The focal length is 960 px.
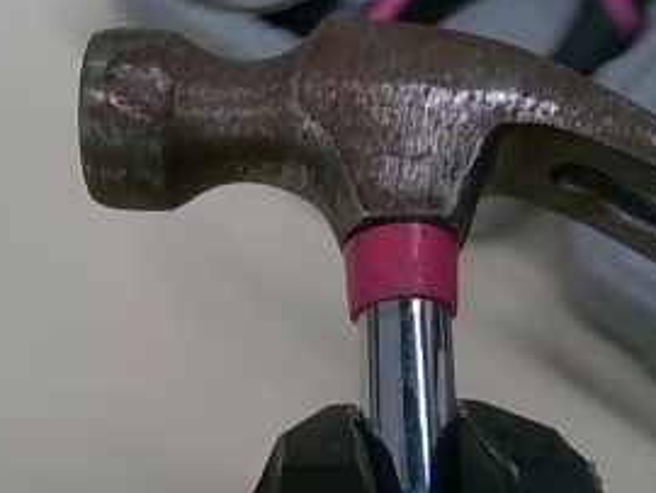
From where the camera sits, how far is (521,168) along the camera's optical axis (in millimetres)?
110

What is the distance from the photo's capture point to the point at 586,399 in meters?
0.184

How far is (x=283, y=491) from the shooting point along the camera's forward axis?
79mm

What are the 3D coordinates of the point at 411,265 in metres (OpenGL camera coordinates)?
(0.009, -0.002, -0.101)

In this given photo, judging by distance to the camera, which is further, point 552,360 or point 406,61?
point 552,360

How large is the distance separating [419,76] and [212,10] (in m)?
0.124

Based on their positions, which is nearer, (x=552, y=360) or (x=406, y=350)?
(x=406, y=350)

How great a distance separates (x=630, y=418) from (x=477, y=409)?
0.322 ft

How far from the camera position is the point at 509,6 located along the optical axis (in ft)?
0.767

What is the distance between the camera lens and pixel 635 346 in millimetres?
186

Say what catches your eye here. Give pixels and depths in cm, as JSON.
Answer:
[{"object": "hammer", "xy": [394, 149], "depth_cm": 10.4}]

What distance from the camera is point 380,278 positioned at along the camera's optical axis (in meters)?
0.102

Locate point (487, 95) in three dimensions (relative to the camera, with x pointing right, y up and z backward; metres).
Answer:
(0.017, 0.016, -0.105)

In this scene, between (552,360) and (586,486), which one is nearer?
(586,486)

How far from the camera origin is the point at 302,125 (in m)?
0.107

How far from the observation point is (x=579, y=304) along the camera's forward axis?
19.6 cm

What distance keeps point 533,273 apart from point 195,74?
0.361 feet
